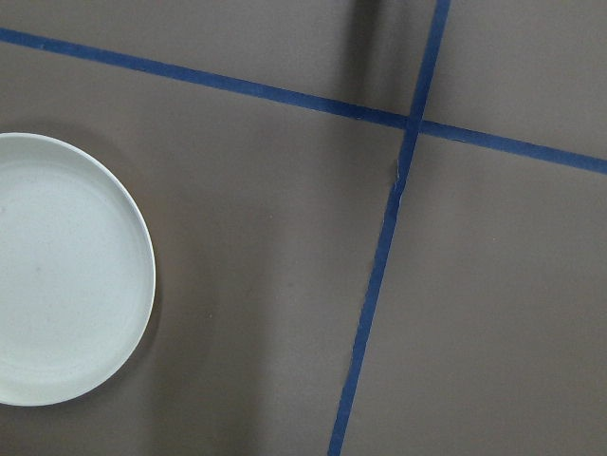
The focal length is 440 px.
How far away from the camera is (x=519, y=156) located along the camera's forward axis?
324mm

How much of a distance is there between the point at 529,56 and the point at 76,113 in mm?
342

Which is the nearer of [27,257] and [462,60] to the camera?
[462,60]

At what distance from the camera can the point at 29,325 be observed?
13.61 inches

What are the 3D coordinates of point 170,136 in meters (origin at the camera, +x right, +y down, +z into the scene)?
(-0.103, -0.069, 0.335)

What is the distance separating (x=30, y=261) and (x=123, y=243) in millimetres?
77

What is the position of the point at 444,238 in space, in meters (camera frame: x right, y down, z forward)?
(0.106, 0.009, 0.332)

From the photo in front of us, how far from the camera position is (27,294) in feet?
1.129

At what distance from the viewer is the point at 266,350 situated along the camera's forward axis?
1.132 ft

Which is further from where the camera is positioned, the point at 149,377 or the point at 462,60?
the point at 149,377

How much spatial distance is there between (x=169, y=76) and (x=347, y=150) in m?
0.145

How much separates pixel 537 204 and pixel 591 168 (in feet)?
0.153

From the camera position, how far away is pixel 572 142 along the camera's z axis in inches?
12.67

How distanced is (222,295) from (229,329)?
0.027 meters

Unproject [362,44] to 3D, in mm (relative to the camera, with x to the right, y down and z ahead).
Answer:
(43, -134, 323)

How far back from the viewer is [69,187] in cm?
33.4

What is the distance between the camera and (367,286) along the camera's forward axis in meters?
0.337

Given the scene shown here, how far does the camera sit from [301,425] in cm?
34.8

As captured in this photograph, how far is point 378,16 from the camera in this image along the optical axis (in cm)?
32.0

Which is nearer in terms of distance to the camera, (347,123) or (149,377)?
(347,123)

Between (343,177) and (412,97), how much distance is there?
0.252 ft
